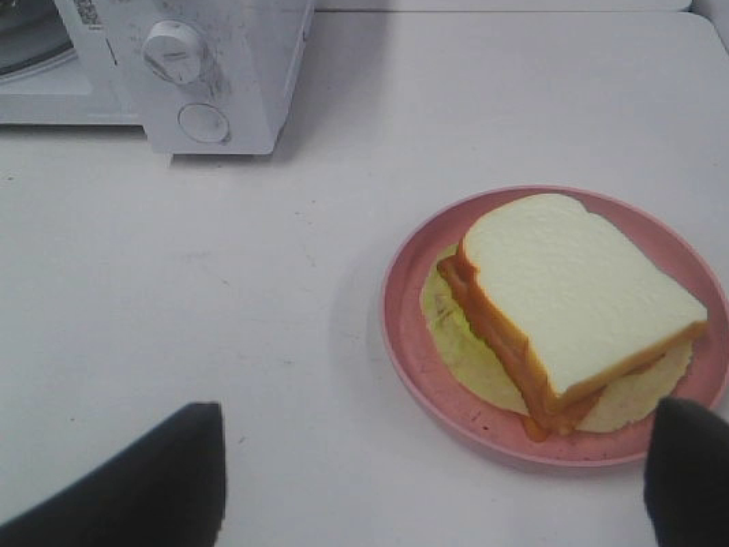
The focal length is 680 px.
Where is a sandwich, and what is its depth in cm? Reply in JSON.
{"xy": [583, 325], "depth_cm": 37.1}
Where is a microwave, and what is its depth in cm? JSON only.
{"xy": [189, 56], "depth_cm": 44.1}
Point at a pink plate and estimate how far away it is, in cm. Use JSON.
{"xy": [483, 424], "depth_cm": 38.4}
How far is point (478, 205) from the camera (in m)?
0.47
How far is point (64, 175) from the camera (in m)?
0.53
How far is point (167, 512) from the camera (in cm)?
9.5
